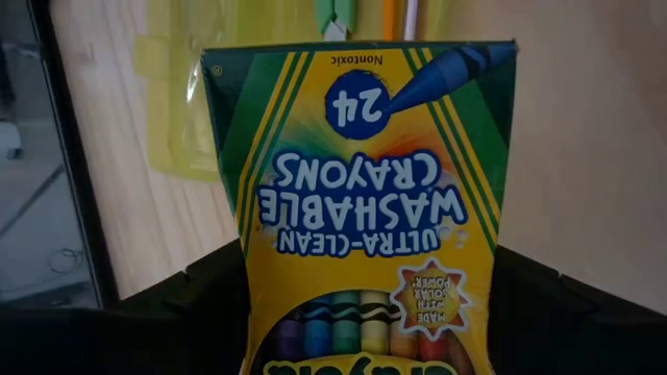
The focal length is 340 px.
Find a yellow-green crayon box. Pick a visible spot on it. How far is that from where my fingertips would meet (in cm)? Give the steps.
Where the fingertips would meet: at (367, 250), depth ≈ 11.0 cm
Yellow-green crayon box: at (362, 125), depth ≈ 8.5 cm
Ahead = object depth - fingertip depth = 8.5 - 11.0 = -2.5 cm
Right of the fingertips ≈ -0.4 cm
Down from the fingertips ≈ -3.6 cm
Total distance = √(ahead² + right² + down²) = √((-2.5)² + (-0.4)² + (-3.6)²) = 4.4 cm
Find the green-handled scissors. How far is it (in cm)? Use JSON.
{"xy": [331, 21], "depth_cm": 21.7}
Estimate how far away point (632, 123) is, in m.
0.151
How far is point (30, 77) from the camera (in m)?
0.464
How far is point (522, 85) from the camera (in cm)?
17.2
